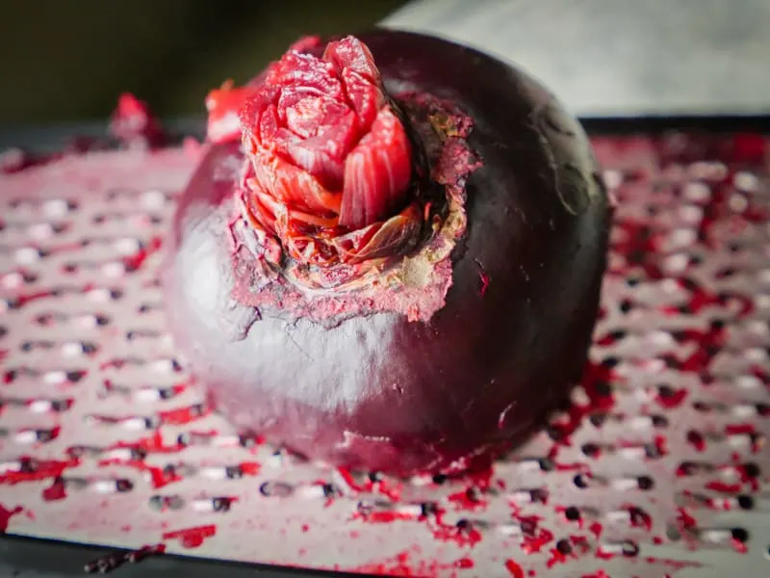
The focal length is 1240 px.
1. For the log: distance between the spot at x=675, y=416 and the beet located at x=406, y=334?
6.9 cm
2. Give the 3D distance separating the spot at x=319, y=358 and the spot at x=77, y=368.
7.0 cm
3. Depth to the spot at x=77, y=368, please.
25.8 cm
